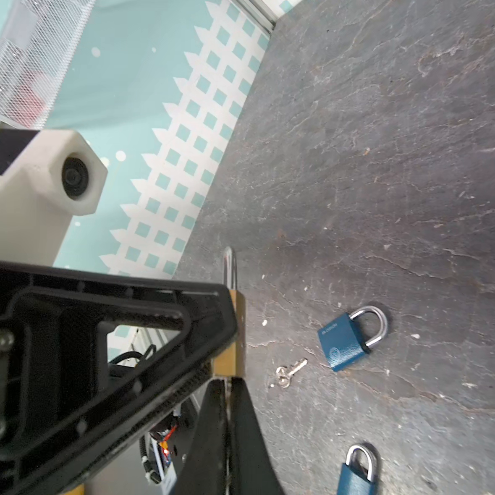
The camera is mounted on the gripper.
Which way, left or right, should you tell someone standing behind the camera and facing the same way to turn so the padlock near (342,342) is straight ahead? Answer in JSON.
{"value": "right"}
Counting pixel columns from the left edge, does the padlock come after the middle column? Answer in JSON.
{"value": "yes"}
